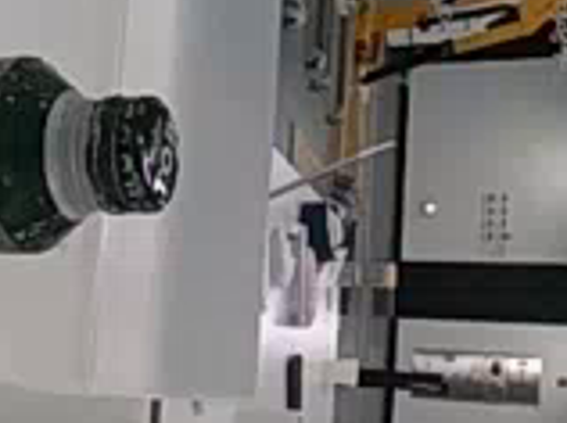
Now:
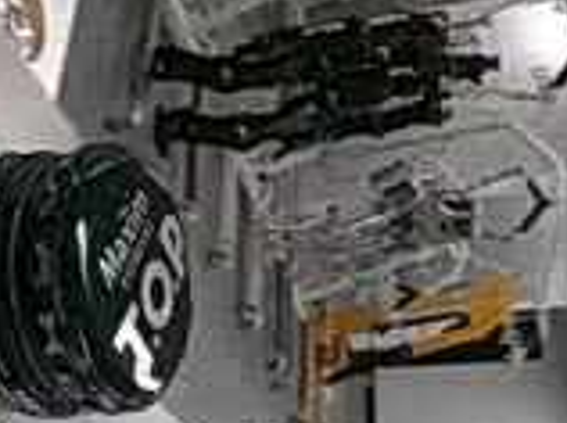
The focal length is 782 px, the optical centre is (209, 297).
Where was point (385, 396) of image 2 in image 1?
[419, 95]
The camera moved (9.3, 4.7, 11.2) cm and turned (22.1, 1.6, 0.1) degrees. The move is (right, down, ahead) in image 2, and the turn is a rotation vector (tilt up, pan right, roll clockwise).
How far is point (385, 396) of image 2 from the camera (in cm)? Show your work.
Match in image 1: (419, 95)
Lens distortion: small
Without the rotation = (419, 95) rotated by (-22.1, -1.6, -0.1) degrees = (391, 402)
Shift in x = 391 − 385 = 6 px, too small to triangulate
Estimated depth ≈ 769.3 cm
